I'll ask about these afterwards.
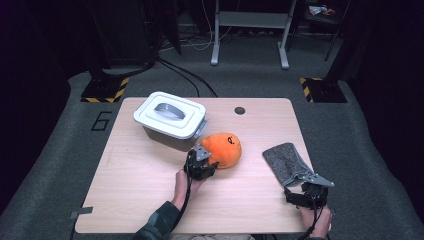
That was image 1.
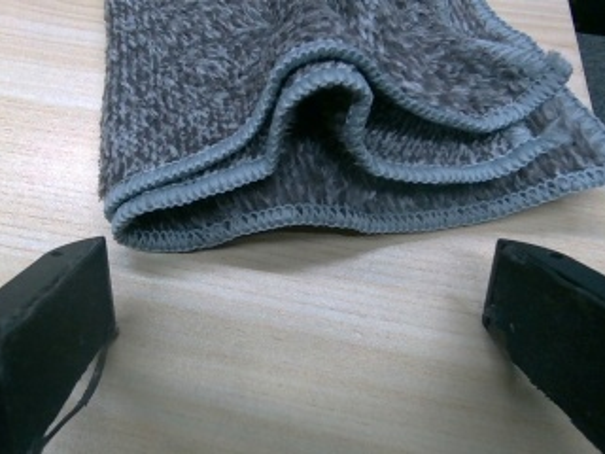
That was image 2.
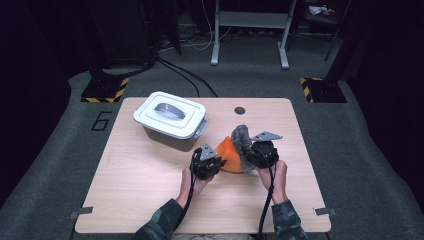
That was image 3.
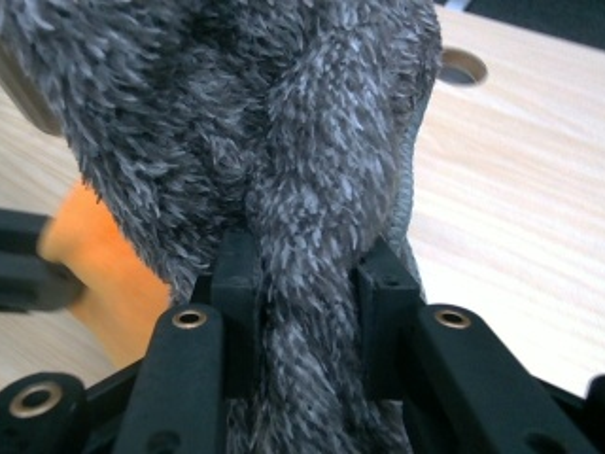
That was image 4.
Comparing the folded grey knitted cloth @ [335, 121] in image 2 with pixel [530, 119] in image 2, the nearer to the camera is the folded grey knitted cloth @ [335, 121] in image 2.
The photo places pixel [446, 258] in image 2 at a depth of 0.110 m.
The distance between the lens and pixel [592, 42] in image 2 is 1.149 m.
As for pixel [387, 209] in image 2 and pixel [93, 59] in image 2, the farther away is pixel [93, 59] in image 2.
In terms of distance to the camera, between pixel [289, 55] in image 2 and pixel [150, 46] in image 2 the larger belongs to pixel [150, 46] in image 2.
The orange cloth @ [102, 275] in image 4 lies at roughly 0.107 m from the camera.
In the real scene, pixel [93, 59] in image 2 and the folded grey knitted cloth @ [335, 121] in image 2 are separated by 0.097 m, point to point.
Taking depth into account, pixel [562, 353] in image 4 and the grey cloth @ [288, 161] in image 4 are 0.207 m apart.
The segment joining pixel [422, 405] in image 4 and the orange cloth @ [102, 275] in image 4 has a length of 0.085 m.
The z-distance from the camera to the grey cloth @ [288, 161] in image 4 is 0.085 m.
